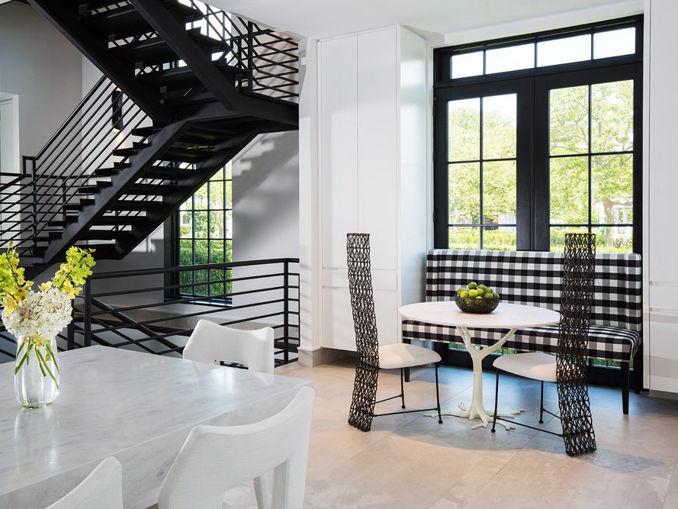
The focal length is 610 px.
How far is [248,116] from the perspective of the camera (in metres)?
5.24

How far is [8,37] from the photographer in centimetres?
792

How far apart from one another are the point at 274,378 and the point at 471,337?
2954 mm

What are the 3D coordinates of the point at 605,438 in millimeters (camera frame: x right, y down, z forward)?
(1516, 1047, 3524)

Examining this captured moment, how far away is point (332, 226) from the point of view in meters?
5.27

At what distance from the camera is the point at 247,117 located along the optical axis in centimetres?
539

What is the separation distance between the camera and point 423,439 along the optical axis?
350cm

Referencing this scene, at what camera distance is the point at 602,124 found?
15.4 ft

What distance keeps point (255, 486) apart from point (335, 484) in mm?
716

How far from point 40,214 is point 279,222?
361cm

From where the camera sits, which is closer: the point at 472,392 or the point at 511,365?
the point at 511,365

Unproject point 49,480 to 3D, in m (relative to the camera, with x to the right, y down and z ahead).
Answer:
(-0.57, 0.44, 1.20)

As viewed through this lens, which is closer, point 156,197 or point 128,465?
point 128,465

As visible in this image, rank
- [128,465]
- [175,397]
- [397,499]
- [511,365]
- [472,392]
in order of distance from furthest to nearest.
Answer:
[472,392], [511,365], [397,499], [175,397], [128,465]

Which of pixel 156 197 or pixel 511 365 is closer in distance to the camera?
pixel 511 365

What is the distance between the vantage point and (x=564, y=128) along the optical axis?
190 inches

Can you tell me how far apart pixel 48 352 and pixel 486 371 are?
416 cm

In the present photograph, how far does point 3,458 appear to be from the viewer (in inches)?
50.9

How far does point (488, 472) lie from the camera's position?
3.02m

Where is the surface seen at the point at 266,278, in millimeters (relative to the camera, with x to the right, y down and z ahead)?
(-766, 258, 6481)

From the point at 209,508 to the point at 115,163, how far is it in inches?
203

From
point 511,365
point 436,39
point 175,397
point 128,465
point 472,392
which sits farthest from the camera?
point 436,39

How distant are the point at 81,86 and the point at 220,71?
4808mm
